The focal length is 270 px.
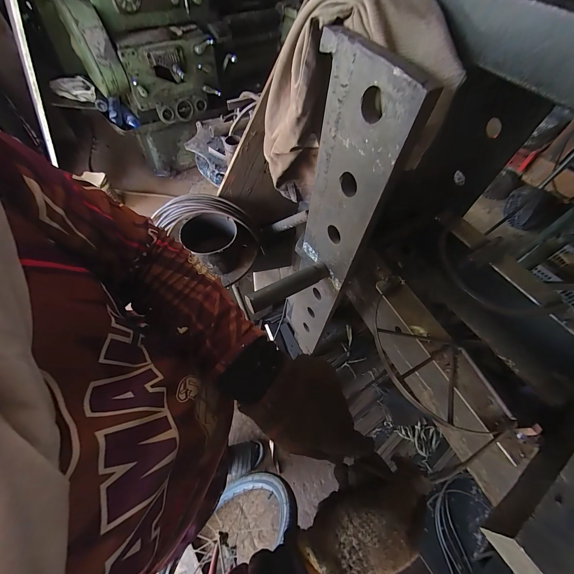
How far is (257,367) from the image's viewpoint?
0.277m

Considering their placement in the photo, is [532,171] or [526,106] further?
[532,171]

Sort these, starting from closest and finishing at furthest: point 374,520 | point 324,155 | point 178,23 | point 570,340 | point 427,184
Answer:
point 374,520 → point 324,155 → point 570,340 → point 427,184 → point 178,23

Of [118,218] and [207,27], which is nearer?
[118,218]

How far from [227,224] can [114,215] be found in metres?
0.324

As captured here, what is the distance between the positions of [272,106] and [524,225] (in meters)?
2.225

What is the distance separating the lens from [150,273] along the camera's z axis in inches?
11.34

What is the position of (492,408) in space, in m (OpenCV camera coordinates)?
(0.266, 0.157, 0.346)

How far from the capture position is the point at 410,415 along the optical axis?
32.84 inches

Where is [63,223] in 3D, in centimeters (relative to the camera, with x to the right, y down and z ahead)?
(-17.8, -5.1, 21.4)

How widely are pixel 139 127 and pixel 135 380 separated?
1953 mm

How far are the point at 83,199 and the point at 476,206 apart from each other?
8.120 feet

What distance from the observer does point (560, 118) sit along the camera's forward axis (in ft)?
5.723

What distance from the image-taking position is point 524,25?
21.2 cm

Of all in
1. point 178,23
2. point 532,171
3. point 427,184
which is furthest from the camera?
point 532,171

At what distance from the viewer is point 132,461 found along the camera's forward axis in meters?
0.206

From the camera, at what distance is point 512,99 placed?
0.383 metres

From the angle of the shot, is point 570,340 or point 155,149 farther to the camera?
point 155,149

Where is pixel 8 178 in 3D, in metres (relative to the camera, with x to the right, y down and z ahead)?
(-0.193, -0.076, 0.186)

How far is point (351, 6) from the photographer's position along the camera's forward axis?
0.255 meters

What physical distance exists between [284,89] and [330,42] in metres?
0.103

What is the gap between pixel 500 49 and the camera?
0.230 m
